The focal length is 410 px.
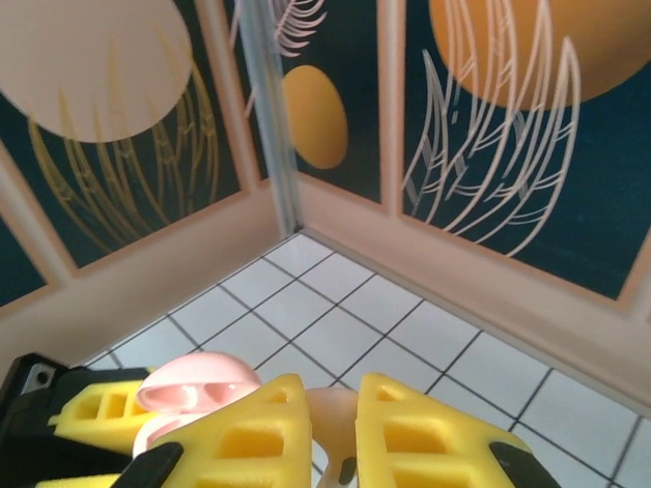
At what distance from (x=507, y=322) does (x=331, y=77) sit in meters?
0.449

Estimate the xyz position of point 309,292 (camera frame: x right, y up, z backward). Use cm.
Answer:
(-2.7, -8.2, -69.3)

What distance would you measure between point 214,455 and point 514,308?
58.9 cm

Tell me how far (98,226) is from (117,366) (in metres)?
0.214

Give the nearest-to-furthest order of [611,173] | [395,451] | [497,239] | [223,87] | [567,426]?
1. [395,451]
2. [611,173]
3. [567,426]
4. [497,239]
5. [223,87]

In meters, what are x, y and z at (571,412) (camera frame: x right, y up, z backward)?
(0.292, -0.201, -0.479)

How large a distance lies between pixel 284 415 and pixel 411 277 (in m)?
0.641

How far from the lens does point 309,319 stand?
64.2 cm

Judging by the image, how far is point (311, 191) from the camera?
31.99 inches

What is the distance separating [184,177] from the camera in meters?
0.692

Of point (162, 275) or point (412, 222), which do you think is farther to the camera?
point (162, 275)

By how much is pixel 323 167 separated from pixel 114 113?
0.344 meters

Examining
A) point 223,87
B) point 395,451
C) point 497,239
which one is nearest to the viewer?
point 395,451

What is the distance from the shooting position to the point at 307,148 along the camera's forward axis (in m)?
0.755

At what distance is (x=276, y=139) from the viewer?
0.773m

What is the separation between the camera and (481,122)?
48.4 cm

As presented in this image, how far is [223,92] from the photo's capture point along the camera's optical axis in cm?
68.5

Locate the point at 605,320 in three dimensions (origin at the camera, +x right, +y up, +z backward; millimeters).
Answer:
(336, -92, -484)

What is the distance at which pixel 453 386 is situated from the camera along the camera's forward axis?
52.2cm

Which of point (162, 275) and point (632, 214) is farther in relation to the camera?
point (162, 275)

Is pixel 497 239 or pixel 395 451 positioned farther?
pixel 497 239

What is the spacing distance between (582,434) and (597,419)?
32 millimetres

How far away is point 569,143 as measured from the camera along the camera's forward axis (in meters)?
0.422
